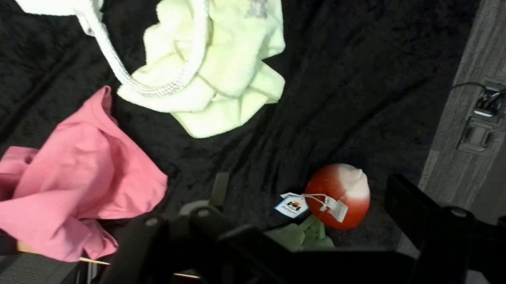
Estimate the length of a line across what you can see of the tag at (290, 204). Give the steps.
Actual size ~ 3.3 cm
Edges: (284, 198), (300, 214)
Size in the image = sqrt((300 - 284)**2 + (214 - 198)**2) = 23 px
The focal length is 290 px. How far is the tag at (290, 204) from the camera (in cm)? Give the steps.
Depth = focal length * actual size / size in the image = 290 * 3.3 / 23 = 41.6 cm
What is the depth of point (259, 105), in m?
0.359
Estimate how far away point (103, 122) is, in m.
0.352
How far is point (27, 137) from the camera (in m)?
0.392
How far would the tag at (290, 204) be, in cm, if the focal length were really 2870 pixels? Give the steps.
Depth = focal length * actual size / size in the image = 2870 * 3.3 / 23 = 411.8 cm
